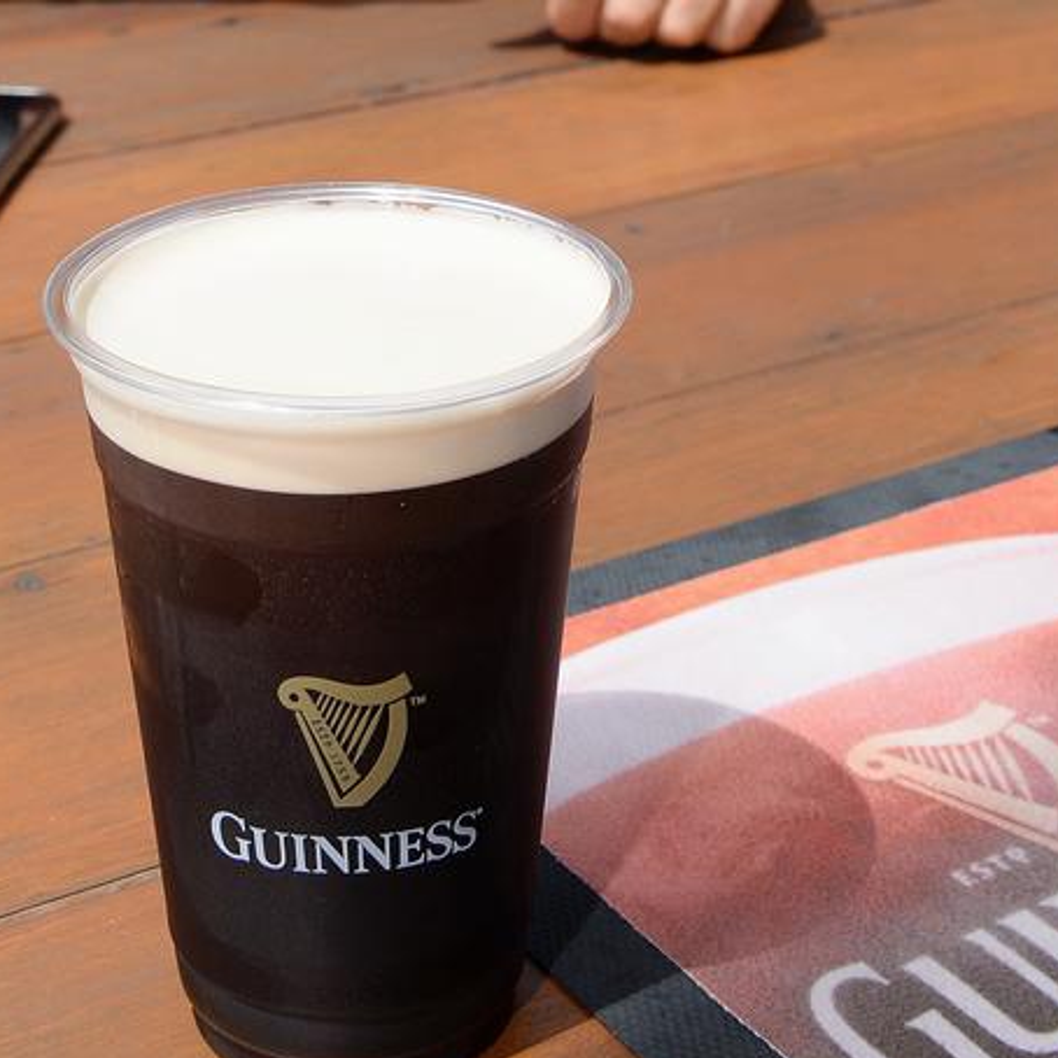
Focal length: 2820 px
depth of the white beer foam: 45 centimeters
depth of the dark stout beer: 45 centimeters
depth of the spot at (686, 849): 54 centimeters
depth of the spot at (175, 642): 46 centimeters
depth of the spot at (397, 250): 49 centimeters
